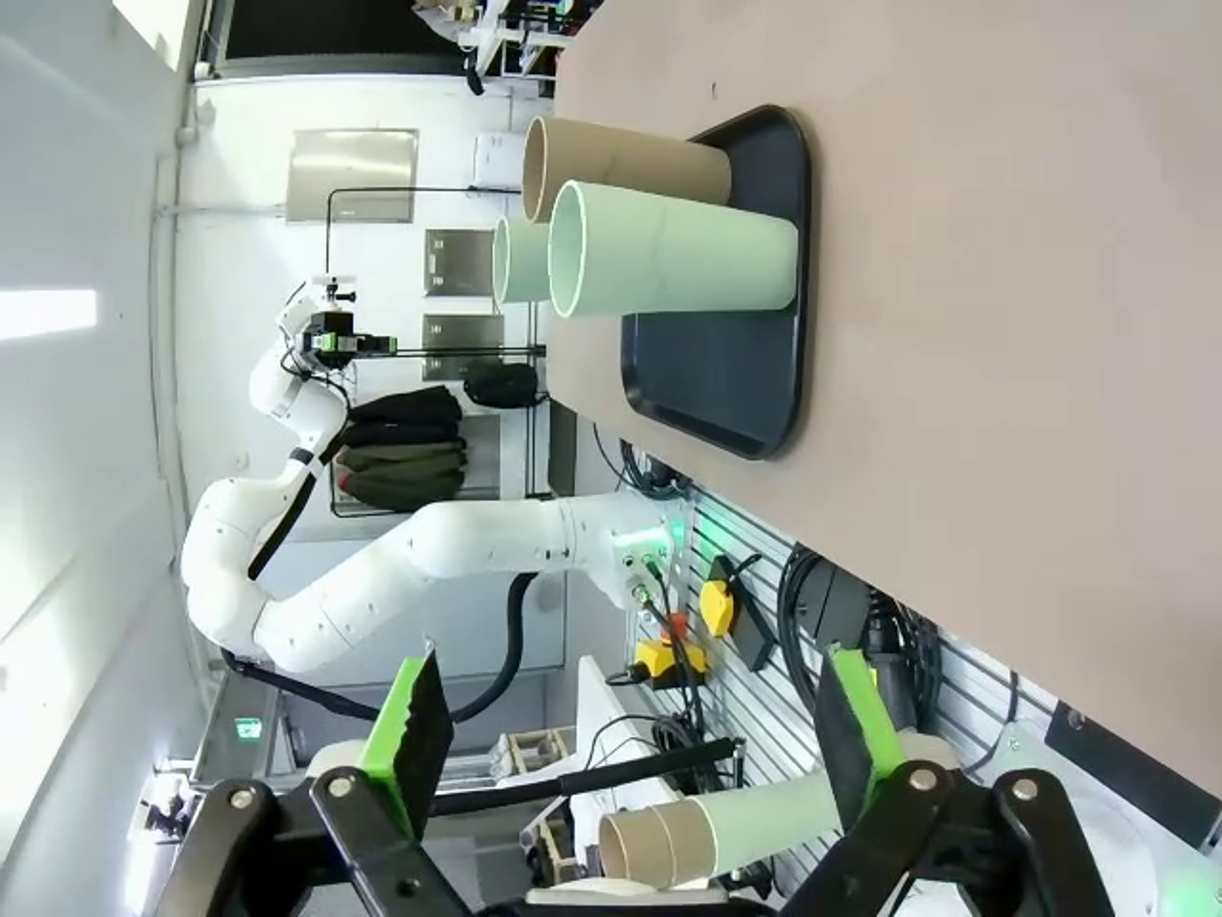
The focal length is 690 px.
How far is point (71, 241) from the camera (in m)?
2.237
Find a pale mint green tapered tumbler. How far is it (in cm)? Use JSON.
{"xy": [631, 253], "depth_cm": 39.1}
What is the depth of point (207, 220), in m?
3.587
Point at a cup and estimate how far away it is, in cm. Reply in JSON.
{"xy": [566, 151], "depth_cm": 46.3}
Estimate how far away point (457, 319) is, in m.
4.205
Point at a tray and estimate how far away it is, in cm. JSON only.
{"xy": [715, 377], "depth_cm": 58.3}
